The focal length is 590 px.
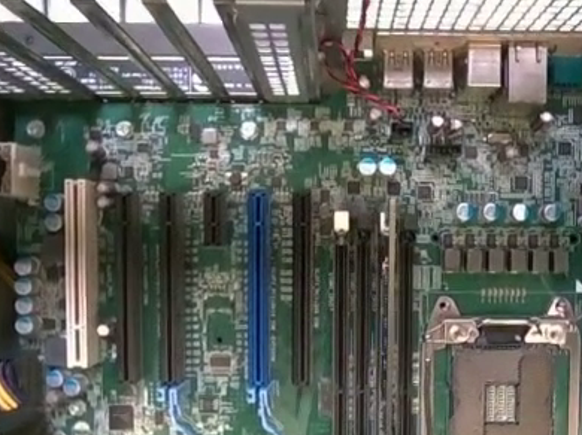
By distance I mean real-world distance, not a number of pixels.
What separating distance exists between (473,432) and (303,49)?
0.189 m

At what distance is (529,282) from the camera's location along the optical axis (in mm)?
271

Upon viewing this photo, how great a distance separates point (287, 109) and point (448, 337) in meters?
0.132

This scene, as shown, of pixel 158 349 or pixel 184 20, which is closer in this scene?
pixel 184 20

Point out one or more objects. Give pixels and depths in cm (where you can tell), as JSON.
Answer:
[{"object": "ram", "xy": [391, 332]}, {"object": "socket", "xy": [499, 392], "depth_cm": 26.8}]

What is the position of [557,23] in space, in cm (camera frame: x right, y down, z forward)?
(10.5, -7.7, 23.1)

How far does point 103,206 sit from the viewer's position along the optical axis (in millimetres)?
277

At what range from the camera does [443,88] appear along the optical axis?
26.7cm

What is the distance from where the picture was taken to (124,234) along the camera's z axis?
0.908 ft

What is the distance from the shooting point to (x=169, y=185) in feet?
0.939

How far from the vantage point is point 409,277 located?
0.882 ft

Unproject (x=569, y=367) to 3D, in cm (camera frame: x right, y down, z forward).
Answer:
(13.4, 7.2, 26.6)

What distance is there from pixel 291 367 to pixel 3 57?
0.568 ft

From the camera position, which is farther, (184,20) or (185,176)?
(185,176)

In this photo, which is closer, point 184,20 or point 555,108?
point 184,20

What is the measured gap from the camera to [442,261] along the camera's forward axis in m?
0.274

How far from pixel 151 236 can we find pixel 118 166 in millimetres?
36

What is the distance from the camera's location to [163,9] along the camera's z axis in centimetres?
18.6
